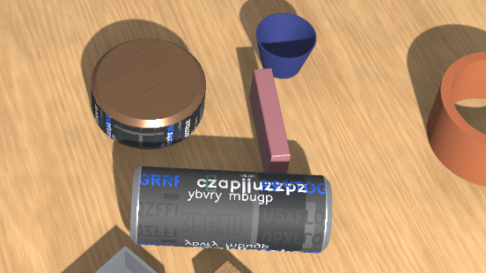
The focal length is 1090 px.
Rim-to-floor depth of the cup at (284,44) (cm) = 3
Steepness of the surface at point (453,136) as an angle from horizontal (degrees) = 90
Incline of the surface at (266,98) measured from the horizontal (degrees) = 0
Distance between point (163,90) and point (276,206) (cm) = 13
